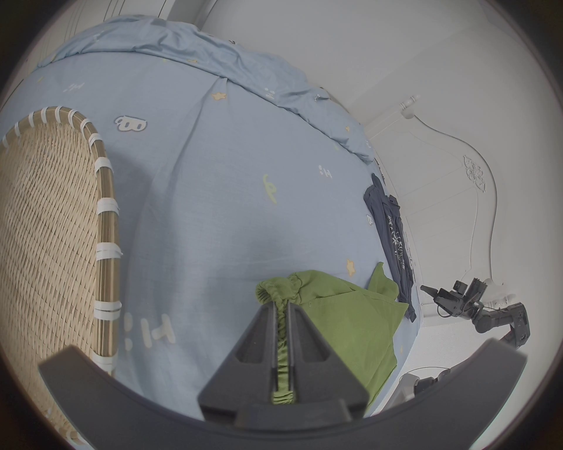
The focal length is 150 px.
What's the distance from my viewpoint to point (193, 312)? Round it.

5 inches

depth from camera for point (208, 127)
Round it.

8 inches

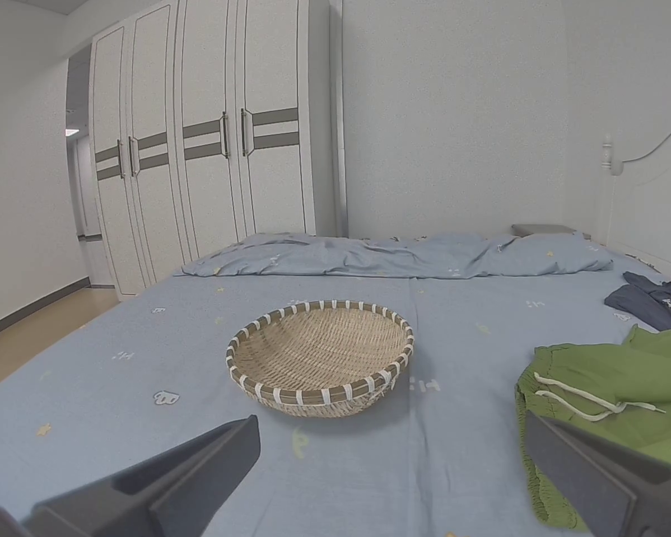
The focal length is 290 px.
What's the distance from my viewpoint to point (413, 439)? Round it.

12 inches

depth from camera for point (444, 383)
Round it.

16 inches

